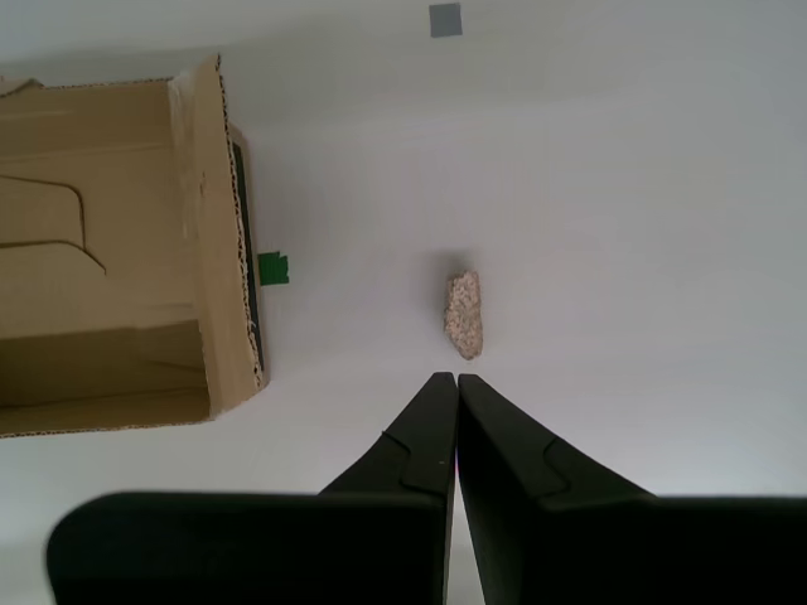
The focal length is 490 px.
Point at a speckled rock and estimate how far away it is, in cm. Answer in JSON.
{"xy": [463, 303], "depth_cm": 35.4}
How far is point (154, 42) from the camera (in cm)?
39.0
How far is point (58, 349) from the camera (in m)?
0.381
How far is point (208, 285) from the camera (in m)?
0.259
